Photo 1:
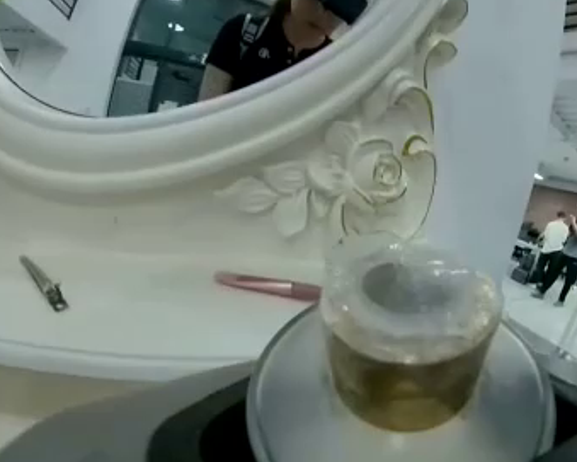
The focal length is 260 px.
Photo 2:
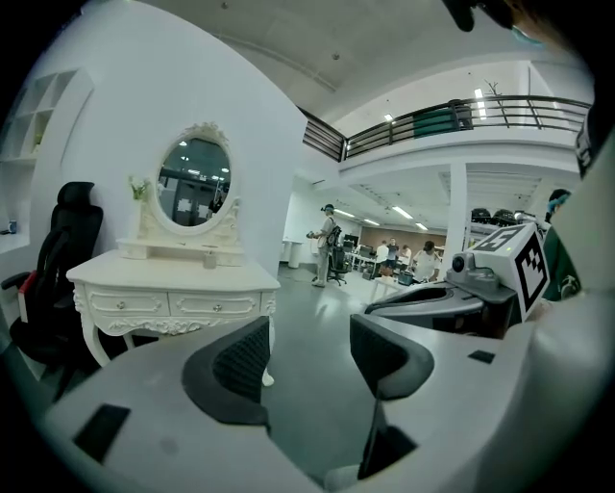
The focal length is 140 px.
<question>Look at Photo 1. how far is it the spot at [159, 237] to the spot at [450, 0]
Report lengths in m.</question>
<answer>Approximately 0.354 m.</answer>
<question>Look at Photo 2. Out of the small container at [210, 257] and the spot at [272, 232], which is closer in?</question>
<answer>The small container at [210, 257] is in front.</answer>
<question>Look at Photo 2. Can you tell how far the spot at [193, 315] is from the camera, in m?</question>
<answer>Approximately 0.468 m.</answer>
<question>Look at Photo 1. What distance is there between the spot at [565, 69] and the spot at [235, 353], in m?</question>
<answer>Roughly 3.111 m in a straight line.</answer>
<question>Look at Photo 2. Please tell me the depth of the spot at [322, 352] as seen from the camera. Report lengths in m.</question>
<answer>It's roughly 1.139 m from the lens.</answer>
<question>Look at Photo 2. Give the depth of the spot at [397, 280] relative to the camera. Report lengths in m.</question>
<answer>Its depth is about 2.446 m.</answer>
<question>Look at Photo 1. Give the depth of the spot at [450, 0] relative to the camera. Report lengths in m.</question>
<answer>Around 0.179 m.</answer>
